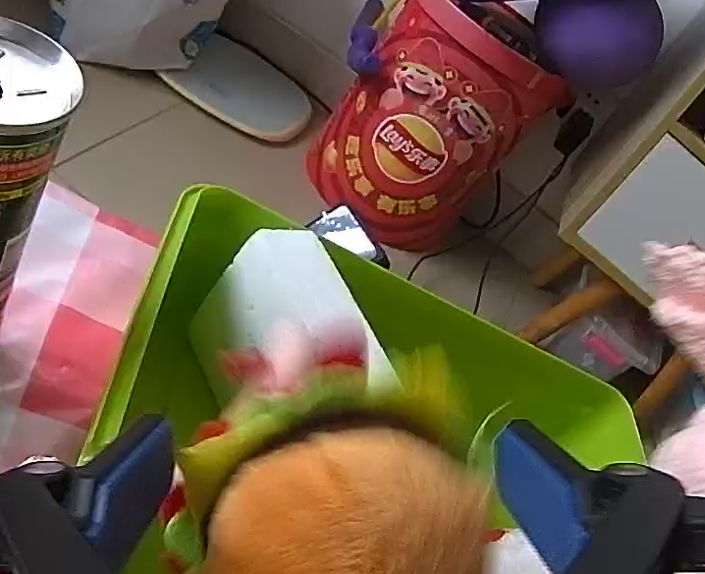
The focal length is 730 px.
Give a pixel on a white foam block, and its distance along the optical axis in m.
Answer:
(289, 294), 0.274 m

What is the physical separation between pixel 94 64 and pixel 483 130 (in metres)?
0.561

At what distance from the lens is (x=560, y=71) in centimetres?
89.9

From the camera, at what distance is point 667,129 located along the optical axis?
2.672ft

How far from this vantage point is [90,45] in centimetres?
96.0

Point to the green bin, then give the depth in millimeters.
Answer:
(146, 328), 225 millimeters

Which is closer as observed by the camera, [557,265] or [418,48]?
[418,48]

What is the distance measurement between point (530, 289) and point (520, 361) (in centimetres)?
83.4

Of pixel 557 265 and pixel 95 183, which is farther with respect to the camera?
pixel 557 265

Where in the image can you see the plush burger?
(343,525)

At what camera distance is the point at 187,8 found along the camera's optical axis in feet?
3.220

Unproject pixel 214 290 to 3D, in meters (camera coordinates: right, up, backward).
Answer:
(-0.055, -0.001, -0.291)

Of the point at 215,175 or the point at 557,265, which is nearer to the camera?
the point at 215,175

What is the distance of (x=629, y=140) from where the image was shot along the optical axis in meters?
0.892

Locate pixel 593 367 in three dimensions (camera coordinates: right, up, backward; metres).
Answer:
(0.360, -0.121, -1.054)

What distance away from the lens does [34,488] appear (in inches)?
3.56

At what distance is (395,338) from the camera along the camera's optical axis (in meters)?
0.335

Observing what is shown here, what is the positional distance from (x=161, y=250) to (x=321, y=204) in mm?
811

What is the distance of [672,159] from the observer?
0.829m

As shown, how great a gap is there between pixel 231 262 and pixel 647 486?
0.215 m
